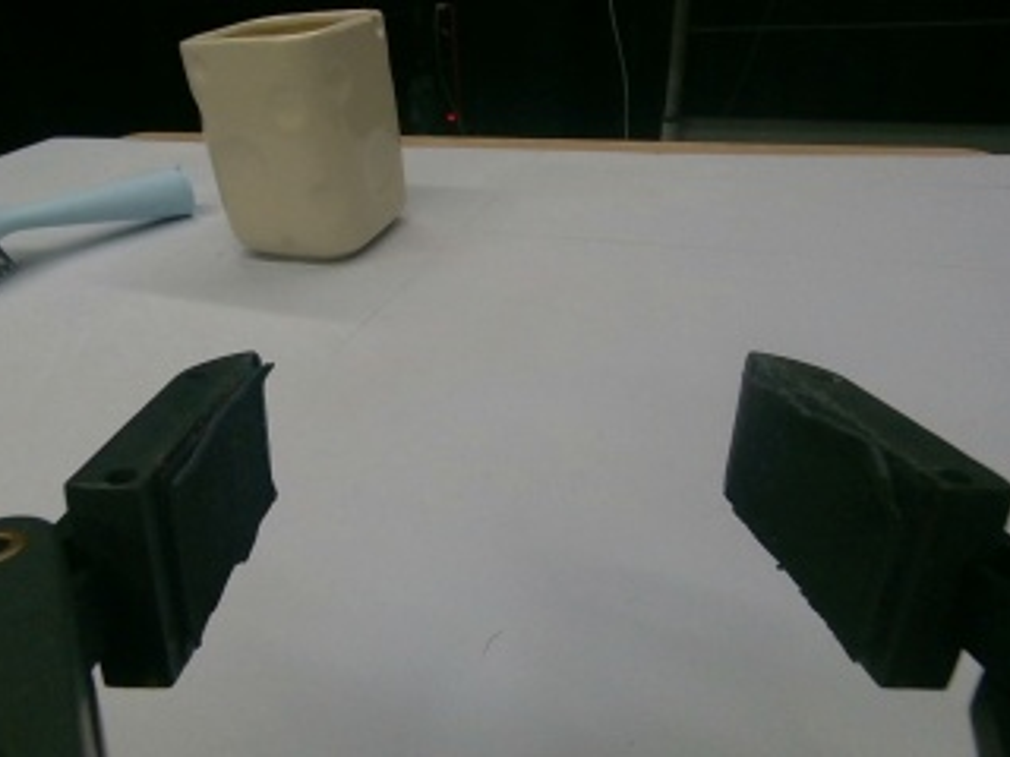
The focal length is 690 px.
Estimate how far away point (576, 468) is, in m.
0.209
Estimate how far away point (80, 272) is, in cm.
38.1
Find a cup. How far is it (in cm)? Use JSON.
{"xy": [288, 77], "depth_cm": 30.0}
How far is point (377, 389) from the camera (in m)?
0.254
